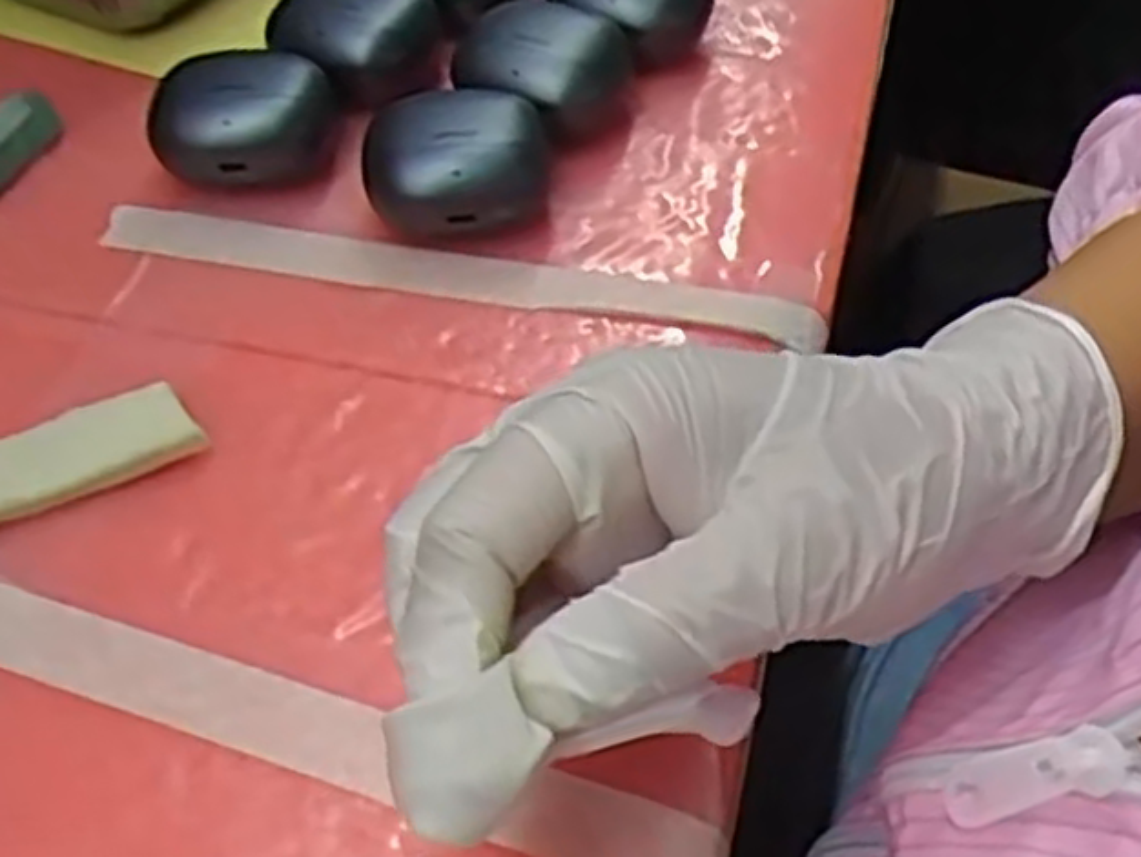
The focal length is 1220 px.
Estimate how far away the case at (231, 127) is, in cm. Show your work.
Edges: (146, 122), (339, 121)
Physical size ≈ 6.1 cm
Apparent size = sqrt((339 - 146)^2 + (122 - 121)^2) = 193 px
Depth = focal length * physical size / apparent size = 1220 * 6.1 / 193 = 38.6 cm
